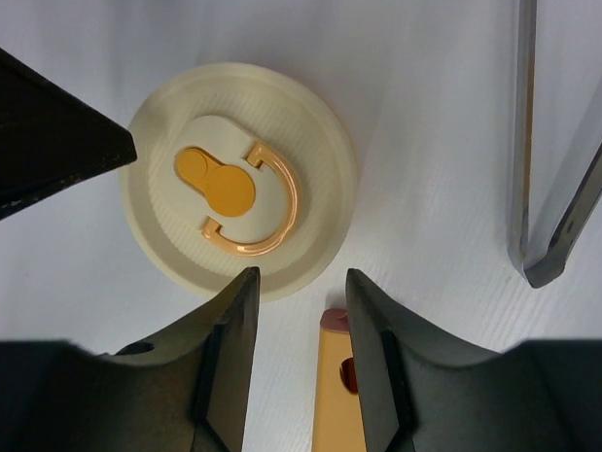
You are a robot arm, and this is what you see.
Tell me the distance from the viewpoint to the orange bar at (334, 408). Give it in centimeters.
Depth: 24.6 cm.
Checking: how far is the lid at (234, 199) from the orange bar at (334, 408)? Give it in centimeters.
Around 15.6 cm.
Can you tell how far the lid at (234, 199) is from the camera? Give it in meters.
I'd say 0.180 m.
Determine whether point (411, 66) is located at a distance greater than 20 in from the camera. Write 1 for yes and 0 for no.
0
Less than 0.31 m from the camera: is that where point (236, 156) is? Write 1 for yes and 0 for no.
1
